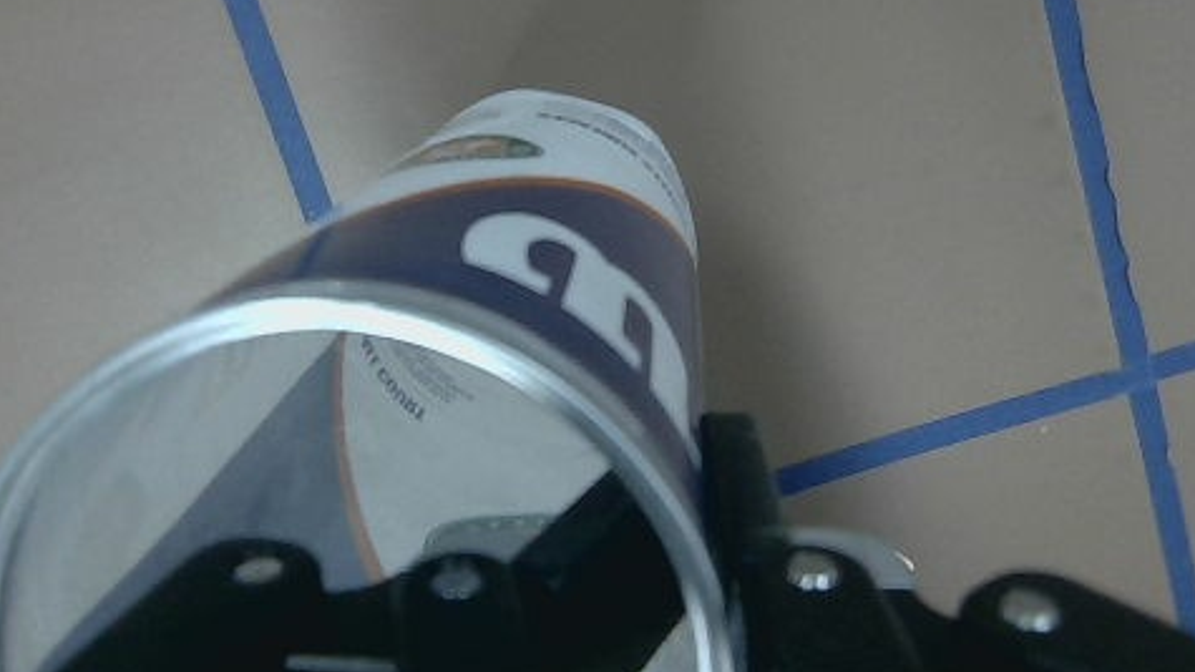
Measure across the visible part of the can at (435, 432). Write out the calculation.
True size ≈ 8.1 cm
Opposite edges: (58, 398), (697, 457)
Apparent size = sqrt((697 - 58)^2 + (457 - 398)^2) = 642 px
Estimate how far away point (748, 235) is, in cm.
37.2
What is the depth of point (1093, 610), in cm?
10.7
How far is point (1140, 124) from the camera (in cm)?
37.1
